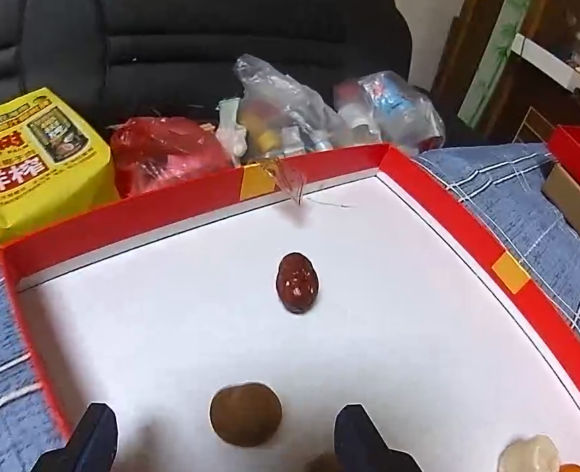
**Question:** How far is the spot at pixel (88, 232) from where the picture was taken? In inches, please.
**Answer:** 6.3 inches.

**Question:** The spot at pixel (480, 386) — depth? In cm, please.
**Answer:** 19.7 centimeters.

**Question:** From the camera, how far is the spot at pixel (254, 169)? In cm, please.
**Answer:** 21.5 centimeters.

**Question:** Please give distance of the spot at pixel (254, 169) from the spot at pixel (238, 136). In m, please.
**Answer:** 0.583 meters.

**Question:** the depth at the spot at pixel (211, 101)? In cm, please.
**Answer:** 95.7 centimeters.

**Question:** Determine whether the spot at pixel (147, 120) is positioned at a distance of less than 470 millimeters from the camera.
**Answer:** No.

